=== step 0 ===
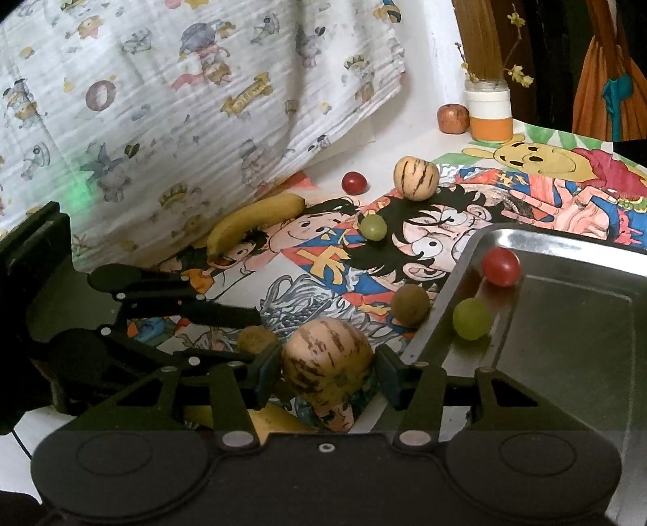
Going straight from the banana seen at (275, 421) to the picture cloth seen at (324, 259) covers 16.7 centimetres.
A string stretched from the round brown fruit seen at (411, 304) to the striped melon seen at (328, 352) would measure 7.5 centimetres.
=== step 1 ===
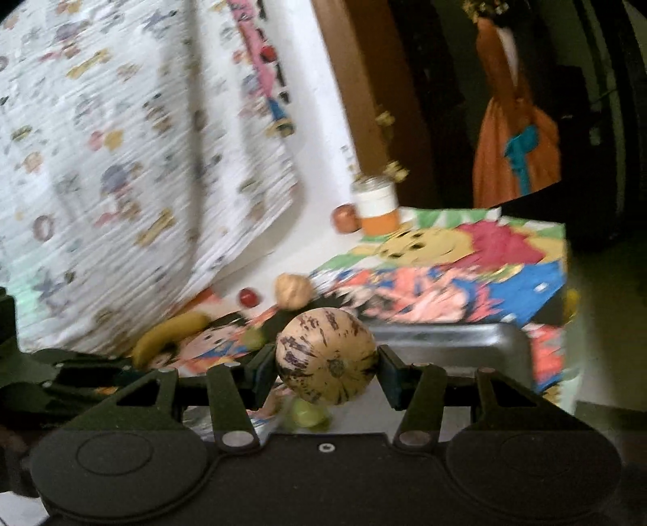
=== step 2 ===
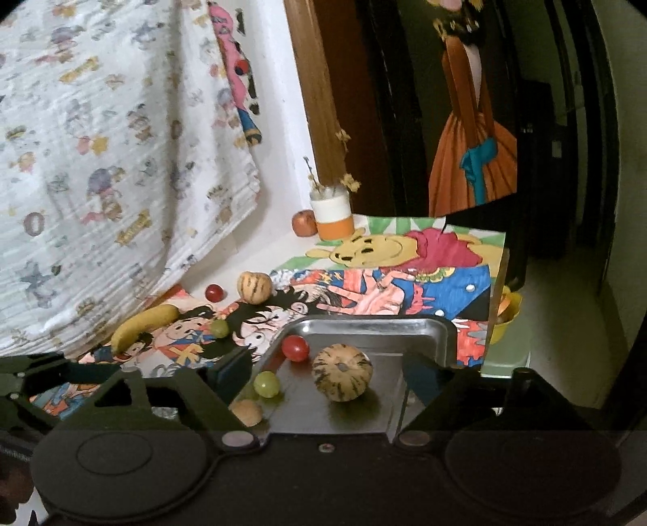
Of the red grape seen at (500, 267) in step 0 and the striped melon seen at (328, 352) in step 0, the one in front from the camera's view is the striped melon.
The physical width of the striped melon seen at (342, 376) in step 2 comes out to 5.2 centimetres.
